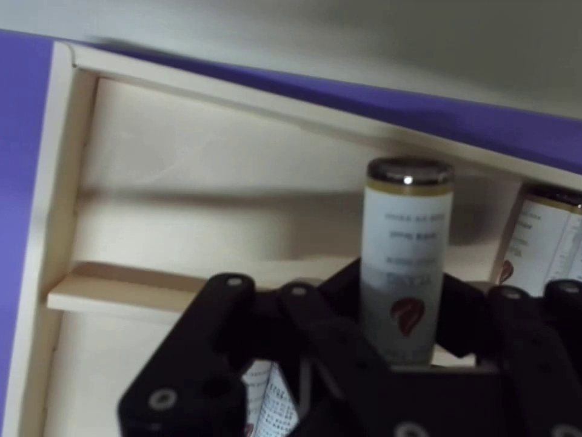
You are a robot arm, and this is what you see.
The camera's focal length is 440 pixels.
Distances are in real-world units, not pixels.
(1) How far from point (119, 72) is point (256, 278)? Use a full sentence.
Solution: Point (256, 278) and point (119, 72) sit about 9.7 centimeters from each other.
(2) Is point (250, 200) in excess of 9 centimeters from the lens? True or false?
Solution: True.
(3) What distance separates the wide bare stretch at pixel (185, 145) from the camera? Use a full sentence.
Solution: In this image, the depth of the wide bare stretch at pixel (185, 145) is roughly 18.1 centimeters.
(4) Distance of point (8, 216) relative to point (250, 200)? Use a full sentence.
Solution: The vector from point (250, 200) to point (8, 216) has a length of 9.5 centimeters.
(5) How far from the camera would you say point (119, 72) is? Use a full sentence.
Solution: From where the picture was taken, point (119, 72) is about 15.0 centimeters away.
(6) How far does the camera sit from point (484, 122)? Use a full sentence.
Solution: Point (484, 122) has a depth from the camera of 20.1 centimeters.
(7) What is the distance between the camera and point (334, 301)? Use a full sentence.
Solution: The depth at point (334, 301) is 13.8 centimeters.
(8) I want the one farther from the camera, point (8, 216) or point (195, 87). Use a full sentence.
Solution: In this photo, of point (8, 216) and point (195, 87), the more distant one is point (8, 216).
